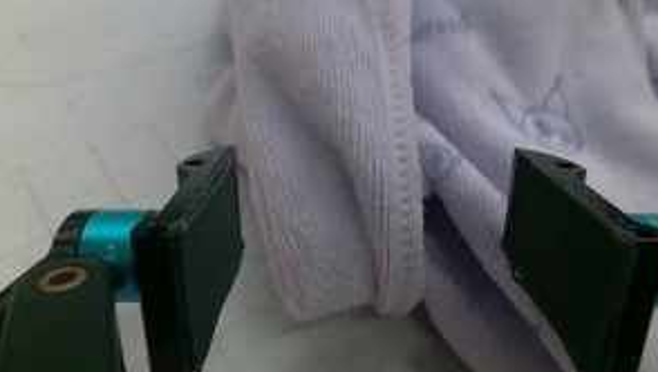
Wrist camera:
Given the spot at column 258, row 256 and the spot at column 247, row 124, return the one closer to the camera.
The spot at column 247, row 124.
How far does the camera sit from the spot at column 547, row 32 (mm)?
124 millimeters.
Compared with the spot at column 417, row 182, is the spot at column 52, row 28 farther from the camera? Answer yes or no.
Yes.
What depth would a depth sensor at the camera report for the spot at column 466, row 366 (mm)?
130 millimeters.
